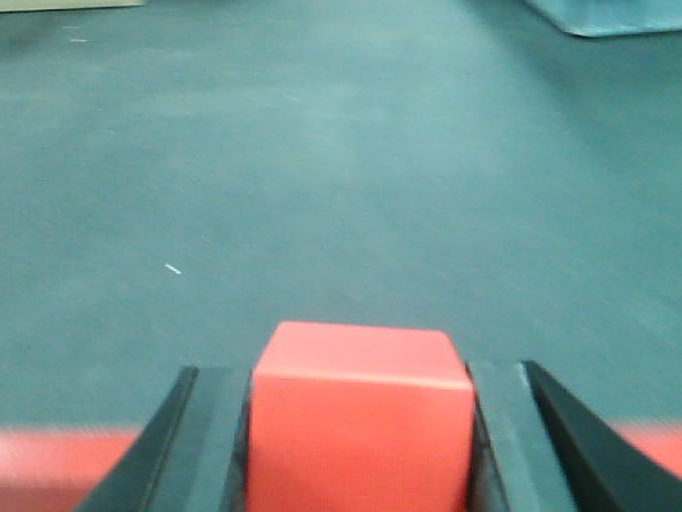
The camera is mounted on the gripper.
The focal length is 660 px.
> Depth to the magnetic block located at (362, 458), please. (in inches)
3.7 in.
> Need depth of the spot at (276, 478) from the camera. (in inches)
3.7 in.
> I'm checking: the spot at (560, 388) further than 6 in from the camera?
Nope.
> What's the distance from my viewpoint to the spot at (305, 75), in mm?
844 mm.
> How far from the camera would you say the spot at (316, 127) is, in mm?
725 mm.
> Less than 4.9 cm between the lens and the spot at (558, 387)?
Nope.
